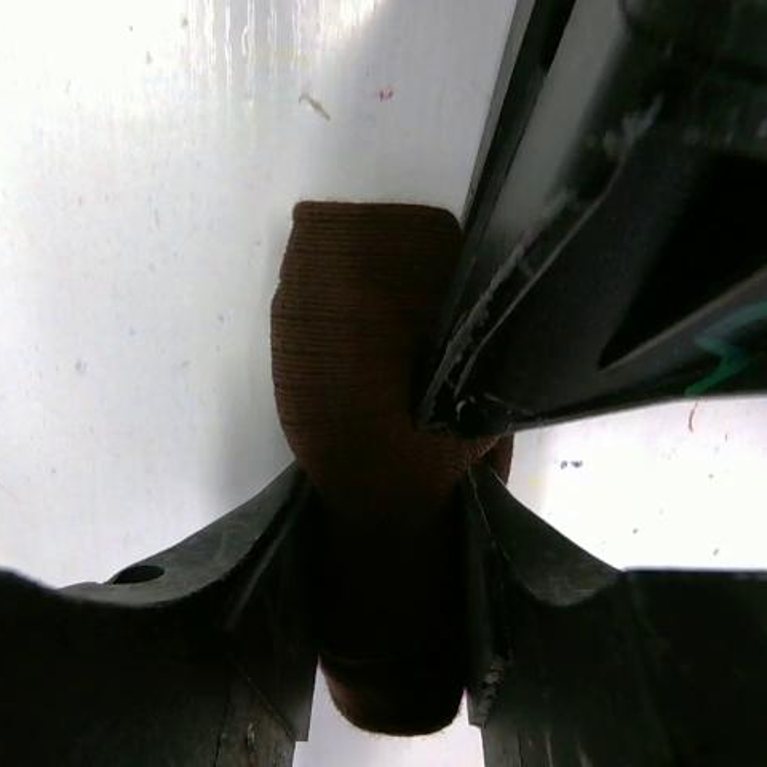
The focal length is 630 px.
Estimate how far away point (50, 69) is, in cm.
11.4
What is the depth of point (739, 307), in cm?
7.5
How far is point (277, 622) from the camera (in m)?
0.098
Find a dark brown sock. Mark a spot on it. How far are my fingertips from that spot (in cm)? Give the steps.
Where the fingertips would meet: pixel (391, 458), depth ≈ 14.9 cm
Dark brown sock: pixel (357, 368), depth ≈ 11.7 cm
Forward = object depth - fingertip depth = 11.7 - 14.9 = -3.2 cm
Right of the fingertips ≈ -0.5 cm
Down from the fingertips ≈ -2.1 cm
Distance = √(forward² + right² + down²) = √((-3.2)² + (-0.5)² + (-2.1)²) = 3.9 cm
